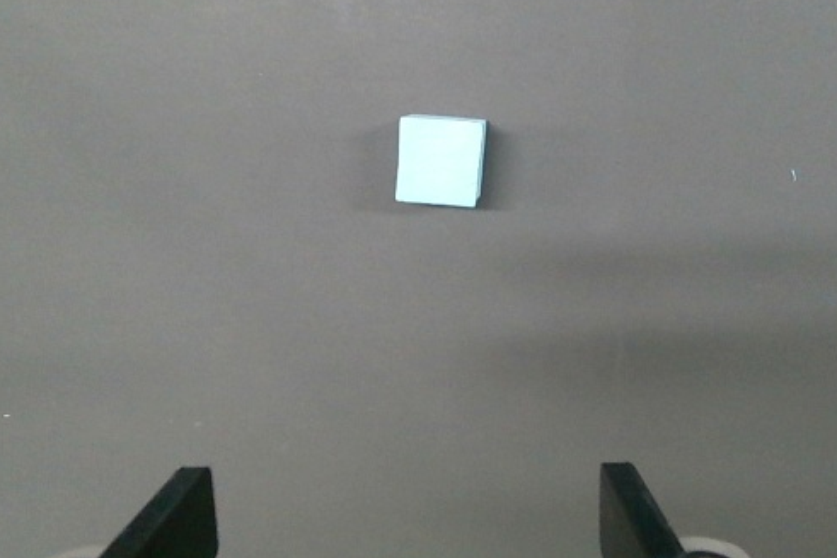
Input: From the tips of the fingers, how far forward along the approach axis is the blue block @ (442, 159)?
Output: 30.6 cm
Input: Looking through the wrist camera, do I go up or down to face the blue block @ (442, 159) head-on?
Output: Up
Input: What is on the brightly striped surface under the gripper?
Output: The surface is plain grey, not striped; a block is on it.
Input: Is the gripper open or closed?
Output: It's open.
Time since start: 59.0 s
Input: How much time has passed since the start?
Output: 59.0 seconds have passed since the start.
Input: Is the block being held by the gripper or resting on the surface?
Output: Resting on the surface.
